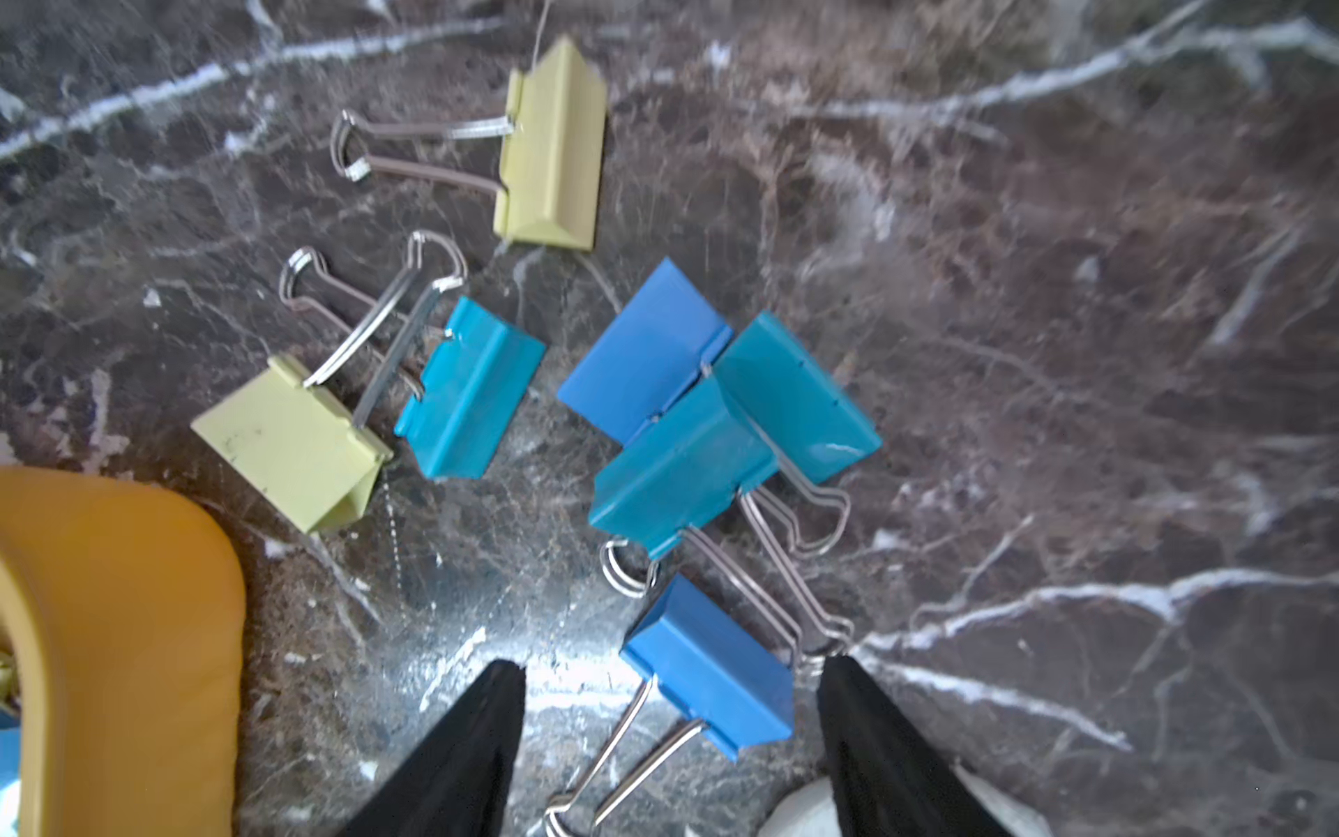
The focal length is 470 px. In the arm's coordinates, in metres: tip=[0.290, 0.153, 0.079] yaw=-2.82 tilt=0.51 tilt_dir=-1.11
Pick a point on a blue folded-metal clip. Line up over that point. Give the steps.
Blue folded-metal clip: pixel (717, 674)
Going straight down, the gripper lands at: (681, 595)
Offset right in the image ~ 0.011 m
Offset up in the image ~ -0.020 m
Image right, in the arm's axes = (cos(yaw), sin(yaw)) = (cos(-2.82), sin(-2.82)) = (-0.949, -0.316)
Image up, in the arm's axes = (-sin(yaw), cos(yaw)) = (0.316, -0.949)
Move = offset right * image right + offset up * image up = 0.011 * (-0.949, -0.316) + (-0.020) * (0.316, -0.949) = (-0.017, 0.016) m
Target = tip + move = (0.290, 0.153) + (-0.017, 0.016) = (0.273, 0.169) m
Distance to move = sqrt((-0.017)**2 + 0.016**2) = 0.023 m
Already lined up (within 0.02 m)? 0.023 >= 0.02, so no
